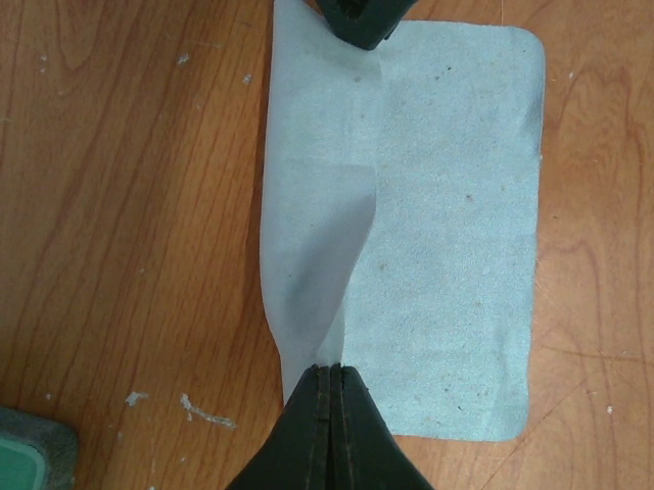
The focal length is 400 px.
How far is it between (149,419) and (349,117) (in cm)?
12.1

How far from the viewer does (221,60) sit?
136 millimetres

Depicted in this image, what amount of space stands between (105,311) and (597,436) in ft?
0.559

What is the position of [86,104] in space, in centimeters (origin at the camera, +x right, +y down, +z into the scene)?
(-8.1, -4.9, 13.6)

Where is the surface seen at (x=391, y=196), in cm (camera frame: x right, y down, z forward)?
(2.3, -1.7, 13.4)

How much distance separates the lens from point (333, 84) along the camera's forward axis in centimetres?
13.3

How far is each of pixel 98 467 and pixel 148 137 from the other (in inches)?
4.42

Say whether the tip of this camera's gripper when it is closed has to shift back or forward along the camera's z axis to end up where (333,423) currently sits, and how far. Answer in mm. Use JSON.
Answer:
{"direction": "back", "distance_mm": 21}

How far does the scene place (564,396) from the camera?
133 mm

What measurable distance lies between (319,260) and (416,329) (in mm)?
39

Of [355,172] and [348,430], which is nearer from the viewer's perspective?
[348,430]

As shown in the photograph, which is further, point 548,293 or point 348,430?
point 548,293

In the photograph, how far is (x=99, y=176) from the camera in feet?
0.443

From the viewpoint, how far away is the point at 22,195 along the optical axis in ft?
0.443

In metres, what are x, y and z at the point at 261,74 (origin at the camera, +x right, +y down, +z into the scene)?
(-0.021, -0.059, 0.136)

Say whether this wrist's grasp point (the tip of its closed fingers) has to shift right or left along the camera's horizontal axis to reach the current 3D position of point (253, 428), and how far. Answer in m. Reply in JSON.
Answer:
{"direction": "left", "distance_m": 0.025}

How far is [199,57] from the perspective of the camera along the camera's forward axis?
136mm

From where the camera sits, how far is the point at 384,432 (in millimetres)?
64

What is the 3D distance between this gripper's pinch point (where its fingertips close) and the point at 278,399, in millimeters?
44

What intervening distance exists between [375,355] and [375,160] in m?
0.065

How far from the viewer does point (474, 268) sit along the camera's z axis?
13.3cm

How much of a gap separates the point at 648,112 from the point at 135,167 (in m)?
0.177

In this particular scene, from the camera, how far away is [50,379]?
0.436ft

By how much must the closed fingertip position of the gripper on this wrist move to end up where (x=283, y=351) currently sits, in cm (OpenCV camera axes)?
(-1.4, 0.0, 3.5)
